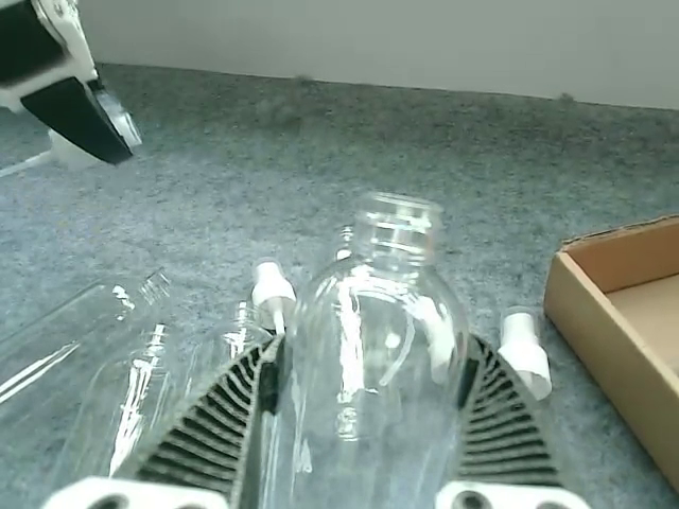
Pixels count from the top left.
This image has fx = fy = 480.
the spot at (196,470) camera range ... 3.5 inches
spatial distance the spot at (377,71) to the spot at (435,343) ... 14.9 inches
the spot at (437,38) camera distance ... 16.1 inches
